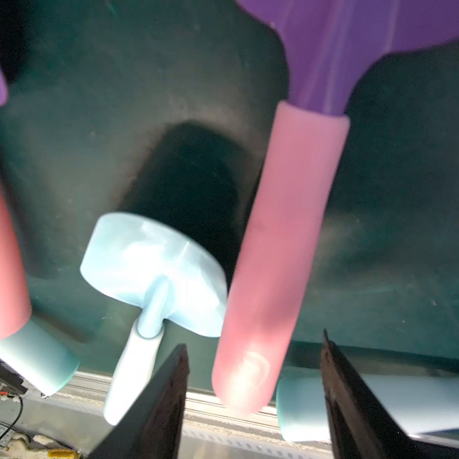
If you index the photo as a matrix with rows counted from the top, does the pink handle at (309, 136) sit in an earlier row than the purple shovel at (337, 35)?
No
If this image were displayed mirrored, would the pink handle show up on the left or right half?
Left
Which edge of the photo, right or left, is the pink handle farther from?
Left
Which image half, left or right, should the arm drop a lid in so it shares a side with the purple shovel?
Right
Zoomed in at the top of this image and scrolling down, which of the pink handle or the purple shovel comes into view first?
The purple shovel
